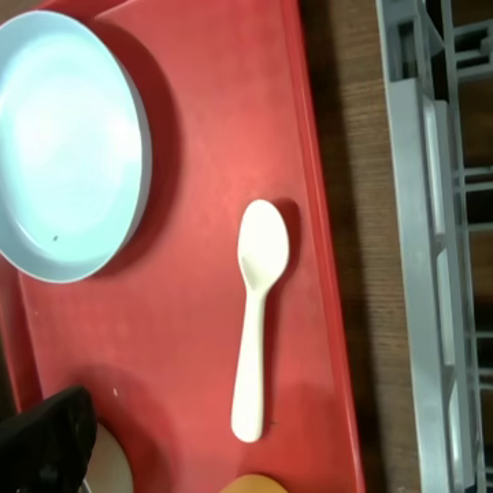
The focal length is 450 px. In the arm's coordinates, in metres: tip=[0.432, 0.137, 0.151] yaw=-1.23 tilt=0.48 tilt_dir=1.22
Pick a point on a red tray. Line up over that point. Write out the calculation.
Red tray: at (129, 333)
Spot straight below the gripper: (407, 275)
Offset right in the image ≈ -0.200 m
Offset up in the image ≈ -0.061 m
Image right, in the arm's axes = (cos(yaw), sin(yaw)) = (cos(-1.23), sin(-1.23)) = (0.334, -0.942)
Image up, in the arm's axes = (-sin(yaw), cos(yaw)) = (0.942, 0.334)
Move = offset right * image right + offset up * image up = -0.200 * (0.334, -0.942) + (-0.061) * (0.942, 0.334) = (-0.124, 0.168) m
New position = tip + move = (0.432, 0.137) + (-0.124, 0.168) = (0.308, 0.305) m
Length of the move = sqrt((-0.124)^2 + 0.168^2) = 0.209 m
Already lined up (within 0.02 m)? 0.209 >= 0.02, so no
